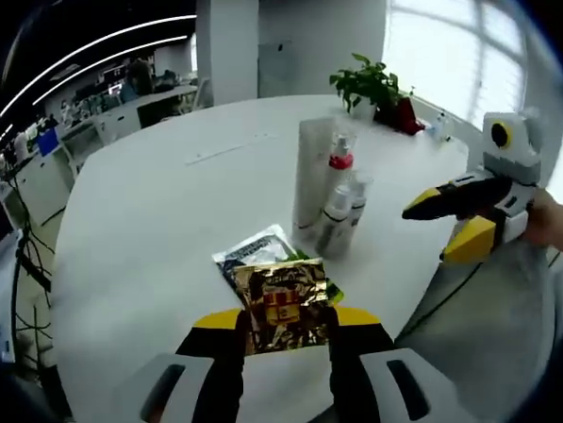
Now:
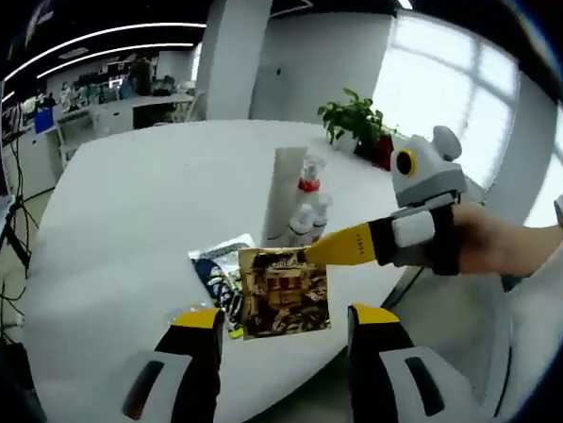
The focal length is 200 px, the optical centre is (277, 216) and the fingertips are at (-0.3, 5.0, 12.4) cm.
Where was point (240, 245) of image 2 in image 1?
[269, 238]
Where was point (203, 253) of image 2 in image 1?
[229, 254]
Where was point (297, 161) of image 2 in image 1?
[325, 135]
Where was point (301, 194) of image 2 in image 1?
[333, 173]
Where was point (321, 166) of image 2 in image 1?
[353, 137]
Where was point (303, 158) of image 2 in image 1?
[331, 130]
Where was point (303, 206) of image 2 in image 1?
[339, 187]
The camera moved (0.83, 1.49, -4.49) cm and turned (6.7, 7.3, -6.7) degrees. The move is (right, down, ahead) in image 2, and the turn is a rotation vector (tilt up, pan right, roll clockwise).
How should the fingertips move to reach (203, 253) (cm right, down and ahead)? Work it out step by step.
Same point in image 1: (229, 254)
Lens distortion: too large to triangulate
Estimated depth ≈ 31.6 cm
Right of the camera ≈ -12.5 cm
Down from the camera ≈ 6.1 cm
Offset = (right, down, depth) - fingertips = (-12.5, 6.1, 31.6) - (-0.3, 5.0, 12.4) = (-12.2, 1.1, 19.2) cm
If I closed now, would that point be between the fingertips? no
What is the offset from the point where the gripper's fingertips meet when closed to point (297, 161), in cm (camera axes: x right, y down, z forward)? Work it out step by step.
Same point in image 1: (325, 135)
Lens distortion: small
With the camera's turn undone = (325, 135) rotated by (-6.7, -7.3, 6.7) degrees = (305, 167)
Parallax in x = 305 - 297 = 8 px, too small to triangulate
Estimated depth ≈ 27.2 cm
Right of the camera ≈ 2.8 cm
Down from the camera ≈ -7.7 cm
Offset = (right, down, depth) - fingertips = (2.8, -7.7, 27.2) - (-0.3, 5.0, 12.4) = (3.1, -12.7, 14.8) cm
If I closed now, would that point be between the fingertips? no
